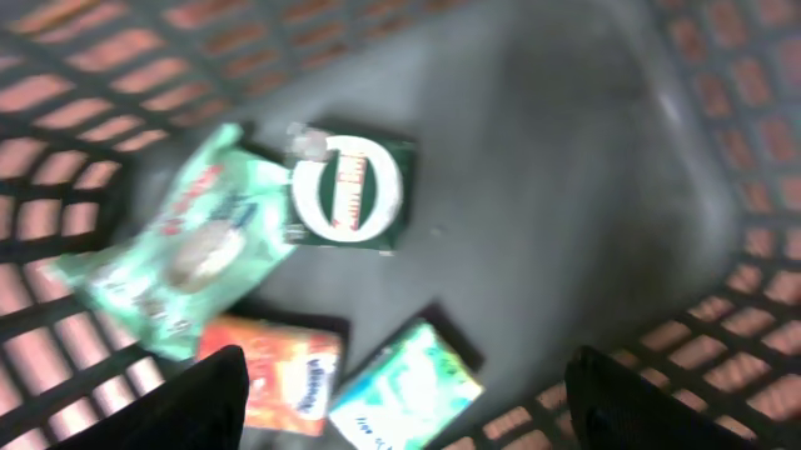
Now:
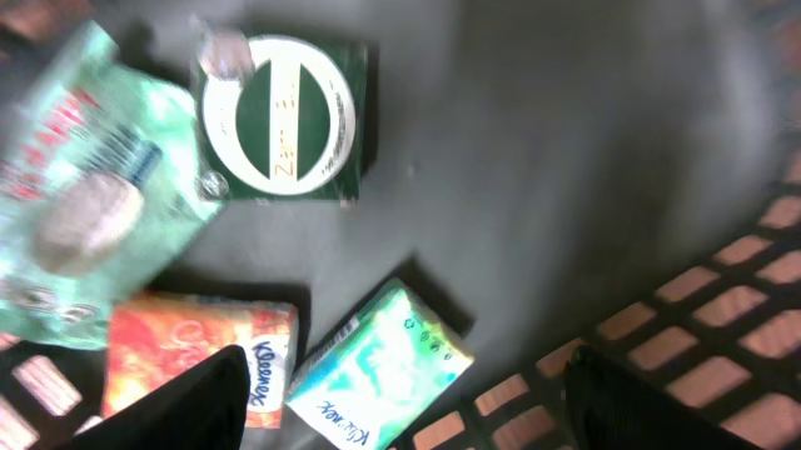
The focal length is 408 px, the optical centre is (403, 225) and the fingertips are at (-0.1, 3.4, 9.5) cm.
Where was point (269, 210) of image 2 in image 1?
[327, 255]
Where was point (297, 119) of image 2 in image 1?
[359, 189]
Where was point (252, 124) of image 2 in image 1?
[324, 191]
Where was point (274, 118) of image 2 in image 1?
[339, 188]
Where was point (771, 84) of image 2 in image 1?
[723, 176]
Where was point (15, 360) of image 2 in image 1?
[131, 360]
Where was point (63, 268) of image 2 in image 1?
[179, 289]
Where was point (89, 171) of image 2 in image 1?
[208, 220]
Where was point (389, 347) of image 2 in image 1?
[414, 370]
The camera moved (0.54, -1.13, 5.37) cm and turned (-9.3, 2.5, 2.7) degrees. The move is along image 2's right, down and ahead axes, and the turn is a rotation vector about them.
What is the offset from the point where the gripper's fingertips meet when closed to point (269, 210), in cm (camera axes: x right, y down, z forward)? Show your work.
In image 1: (327, 255)
Lens distortion: small
Without the rotation = (327, 255) rotated by (9.3, -2.5, -2.7) degrees = (308, 193)
Shift in x = 308 - 269 = 39 px
Pixels from centre = 308 - 403 = -95 px
Depth = (focal length · move right - pixels from centre · move ahead) / shift = (408 · 0.54 - (-95) · 5.37) / 39 = (220.32 - (-510.15)) / 39 = 730.47 / 39 = 18.7 cm
Right of the camera = (x - centre x) · depth / focal length = (269 - 403) · 18.7 / 408 = -6.1 cm
Down from the camera = (y - centre y) · depth / focal length = (210 - 225) · 18.7 / 408 = -0.7 cm
From the fingertips = (right, down, depth) - fingertips = (-6.1, -0.7, 18.7) - (-0.1, 3.4, 9.5) = (-6.0, -4.1, 9.2) cm
If I closed now, would that point be between the fingertips? no
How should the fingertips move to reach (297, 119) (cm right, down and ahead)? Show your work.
In image 1: (359, 189)
Lens distortion: small
Without the rotation = (359, 189) rotated by (9.3, -2.5, -2.7) degrees = (336, 123)
Shift in x = 336 - 297 = 39 px
Pixels from centre = 336 - 403 = -67 px
Depth = (focal length · move right - pixels from centre · move ahead) / shift = (408 · 0.54 - (-67) · 5.37) / 39 = (220.32 - (-359.79)) / 39 = 580.11 / 39 = 14.9 cm
Right of the camera = (x - centre x) · depth / focal length = (297 - 403) · 14.9 / 408 = -3.9 cm
Down from the camera = (y - centre y) · depth / focal length = (119 - 225) · 14.9 / 408 = -3.9 cm
From the fingertips = (right, down, depth) - fingertips = (-3.9, -3.9, 14.9) - (-0.1, 3.4, 9.5) = (-3.8, -7.3, 5.4) cm
If I closed now, would that point be between the fingertips? no
